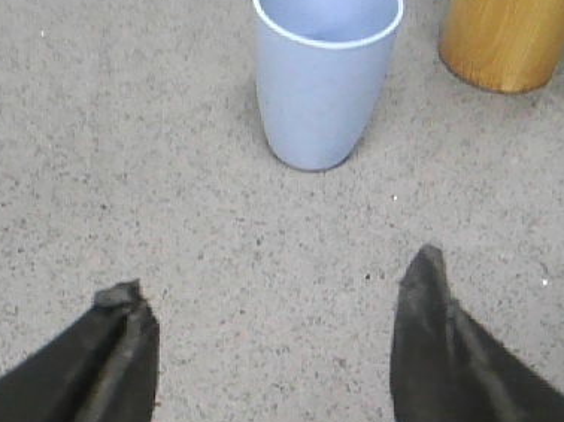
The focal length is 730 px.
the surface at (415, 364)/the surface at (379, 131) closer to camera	the surface at (415, 364)
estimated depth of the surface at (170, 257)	39.5 centimetres
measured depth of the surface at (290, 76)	37.1 centimetres
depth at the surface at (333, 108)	38.3 centimetres
